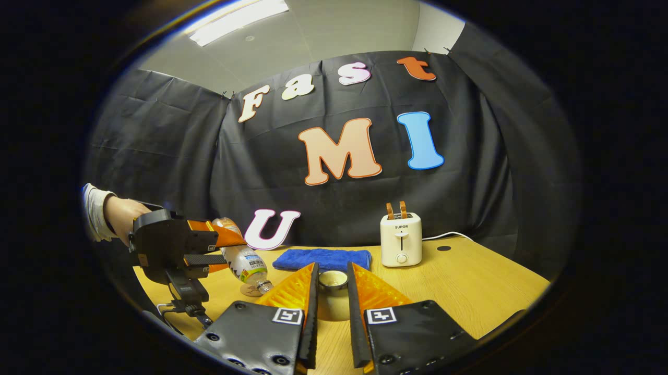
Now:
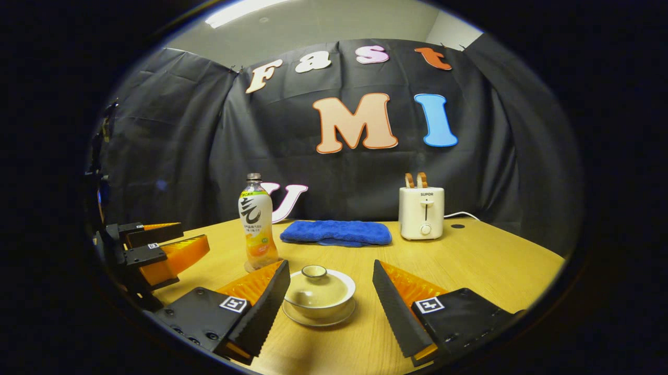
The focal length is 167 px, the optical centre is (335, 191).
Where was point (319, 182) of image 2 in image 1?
[310, 210]
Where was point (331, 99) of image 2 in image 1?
[315, 129]
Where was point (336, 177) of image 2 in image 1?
[325, 206]
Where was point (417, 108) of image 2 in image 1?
[400, 129]
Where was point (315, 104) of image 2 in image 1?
[300, 135]
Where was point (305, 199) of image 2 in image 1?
[298, 225]
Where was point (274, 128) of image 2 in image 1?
[266, 160]
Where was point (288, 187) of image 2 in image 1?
[282, 214]
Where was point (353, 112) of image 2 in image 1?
[336, 142]
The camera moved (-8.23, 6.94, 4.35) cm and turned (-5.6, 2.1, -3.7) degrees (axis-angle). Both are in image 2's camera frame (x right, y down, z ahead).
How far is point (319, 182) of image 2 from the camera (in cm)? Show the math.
In image 1: (310, 210)
Lens distortion: small
Corrected for the turn = (310, 210) rotated by (5.6, -2.1, 3.7) degrees = (303, 192)
Disparity in x = 303 - 319 = -16 px
Pixels from centre = 303 - 335 = -32 px
Depth = (focal length * move right - pixels from centre * move ahead) / disparity = (167 * (-8.23) - (-32) * 4.35) / (-16) = (-1374.41 - (-139.2)) / (-16) = -1235.21 / (-16) = 77.2 cm
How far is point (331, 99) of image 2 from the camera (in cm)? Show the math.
In image 1: (315, 129)
Lens distortion: too large to triangulate
Estimated depth ≈ 73.5 cm
